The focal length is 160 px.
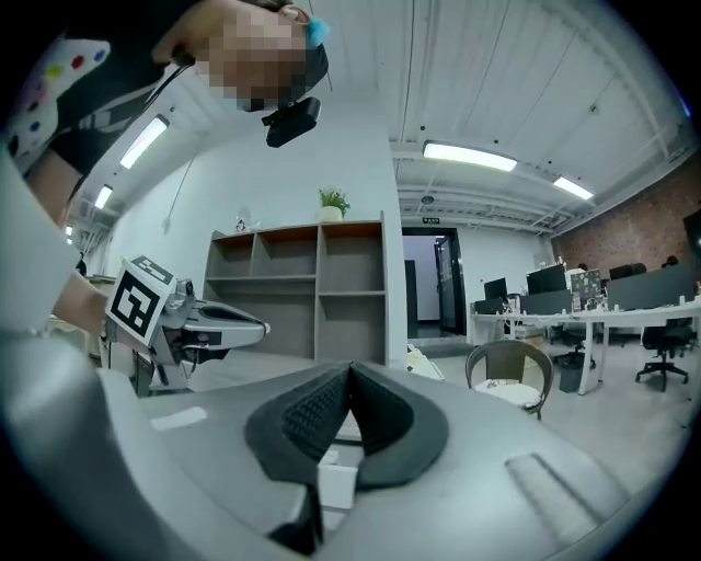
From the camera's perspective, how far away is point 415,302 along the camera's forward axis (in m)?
3.590

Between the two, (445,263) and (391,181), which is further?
(445,263)

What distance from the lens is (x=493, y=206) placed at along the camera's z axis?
8.290ft

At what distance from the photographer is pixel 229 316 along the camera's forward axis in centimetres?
21.0

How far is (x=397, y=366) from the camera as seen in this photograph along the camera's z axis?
1.910 feet

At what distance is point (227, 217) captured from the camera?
885 mm

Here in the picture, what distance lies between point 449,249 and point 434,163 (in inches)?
82.30

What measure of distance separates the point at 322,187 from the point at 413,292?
3312 mm

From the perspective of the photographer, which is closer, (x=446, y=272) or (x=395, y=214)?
(x=395, y=214)

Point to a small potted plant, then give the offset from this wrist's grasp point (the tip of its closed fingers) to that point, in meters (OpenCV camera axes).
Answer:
[331,203], offset (-0.073, -0.378, 0.558)

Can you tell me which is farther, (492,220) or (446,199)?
(492,220)

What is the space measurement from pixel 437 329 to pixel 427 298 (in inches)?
29.87

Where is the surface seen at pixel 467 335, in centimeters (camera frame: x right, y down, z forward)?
(236.6, 113.7, 285.9)

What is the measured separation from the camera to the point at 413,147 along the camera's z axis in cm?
163.5

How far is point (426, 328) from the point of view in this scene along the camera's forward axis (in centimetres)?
358.4

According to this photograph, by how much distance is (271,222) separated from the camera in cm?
82.8

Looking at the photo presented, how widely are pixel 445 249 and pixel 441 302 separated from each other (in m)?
1.266

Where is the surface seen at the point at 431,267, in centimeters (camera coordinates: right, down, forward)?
(199.1, -29.2, 384.5)
